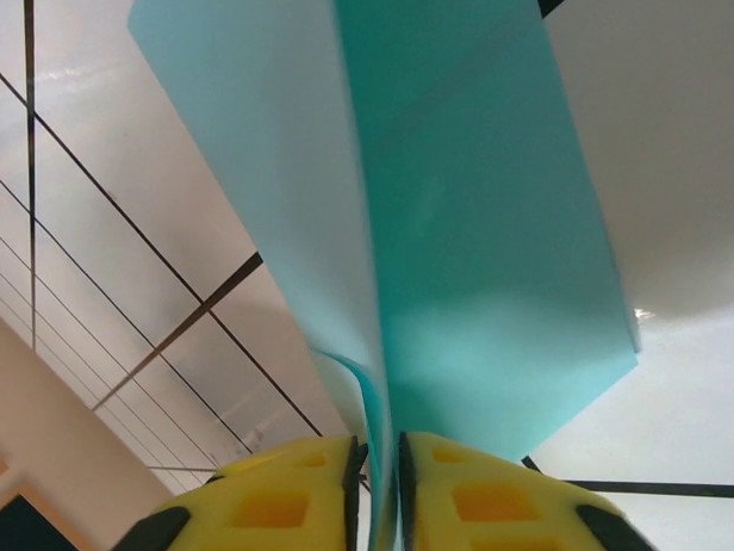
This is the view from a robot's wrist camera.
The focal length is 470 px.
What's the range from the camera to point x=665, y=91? approx. 64 mm
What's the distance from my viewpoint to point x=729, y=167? approx. 65 mm
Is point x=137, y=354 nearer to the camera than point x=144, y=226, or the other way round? point x=144, y=226
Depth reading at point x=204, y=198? approx. 146 mm
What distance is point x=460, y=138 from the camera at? approx. 85 mm
